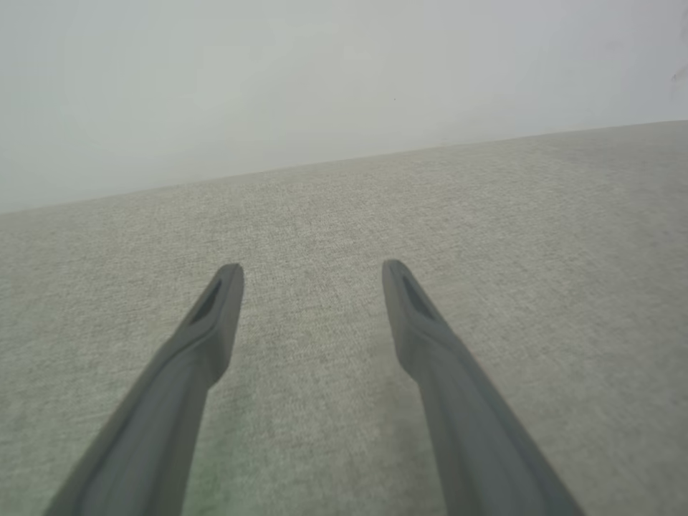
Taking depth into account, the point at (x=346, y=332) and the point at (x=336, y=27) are 40 cm apart.
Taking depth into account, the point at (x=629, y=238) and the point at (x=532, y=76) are 43 cm apart.
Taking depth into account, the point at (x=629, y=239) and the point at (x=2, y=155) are 59 cm apart.
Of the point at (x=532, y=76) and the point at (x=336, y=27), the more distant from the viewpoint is the point at (x=532, y=76).
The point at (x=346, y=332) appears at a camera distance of 14 cm.
